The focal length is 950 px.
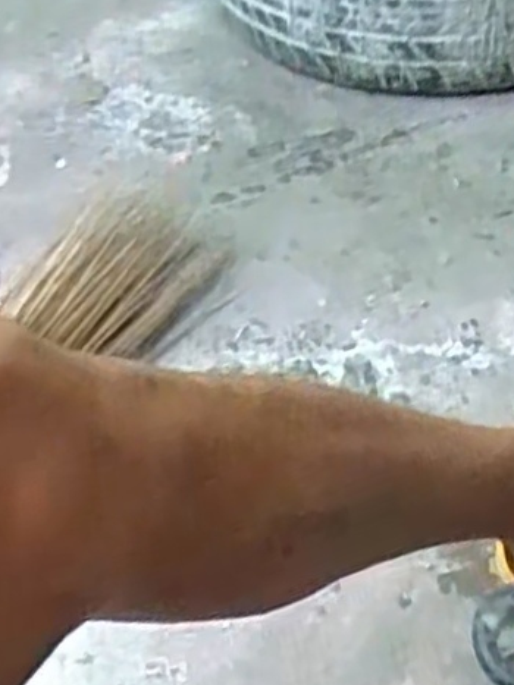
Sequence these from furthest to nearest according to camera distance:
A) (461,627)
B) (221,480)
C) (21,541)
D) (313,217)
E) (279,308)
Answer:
(313,217), (279,308), (461,627), (221,480), (21,541)

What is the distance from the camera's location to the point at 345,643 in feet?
2.138

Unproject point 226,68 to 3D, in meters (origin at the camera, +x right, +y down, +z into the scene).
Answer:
(-0.040, -0.364, 1.238)

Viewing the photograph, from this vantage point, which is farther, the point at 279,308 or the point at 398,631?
the point at 279,308

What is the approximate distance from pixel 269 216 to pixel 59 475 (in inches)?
27.83

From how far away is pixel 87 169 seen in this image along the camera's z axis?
1104 millimetres

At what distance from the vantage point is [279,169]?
41.03 inches

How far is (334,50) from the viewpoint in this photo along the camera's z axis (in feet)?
3.609

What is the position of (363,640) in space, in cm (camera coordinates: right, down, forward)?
(7.2, 19.8, 65.1)

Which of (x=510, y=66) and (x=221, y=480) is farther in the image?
(x=510, y=66)

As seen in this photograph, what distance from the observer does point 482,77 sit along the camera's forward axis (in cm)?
106.9

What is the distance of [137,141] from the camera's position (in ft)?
3.668

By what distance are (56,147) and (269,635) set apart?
66.1 cm

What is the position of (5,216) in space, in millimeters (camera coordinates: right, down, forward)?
(-276, -140, 1057)

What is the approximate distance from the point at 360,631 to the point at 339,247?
40.6cm

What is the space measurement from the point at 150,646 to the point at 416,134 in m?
0.638

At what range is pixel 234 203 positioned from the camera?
3.281 feet

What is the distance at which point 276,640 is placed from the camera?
2.165 ft

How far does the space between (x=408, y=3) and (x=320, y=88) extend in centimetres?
17.0

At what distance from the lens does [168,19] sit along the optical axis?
1350mm

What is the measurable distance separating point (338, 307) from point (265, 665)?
344 millimetres

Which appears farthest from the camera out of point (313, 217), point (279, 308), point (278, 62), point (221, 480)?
point (278, 62)

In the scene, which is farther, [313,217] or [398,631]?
[313,217]
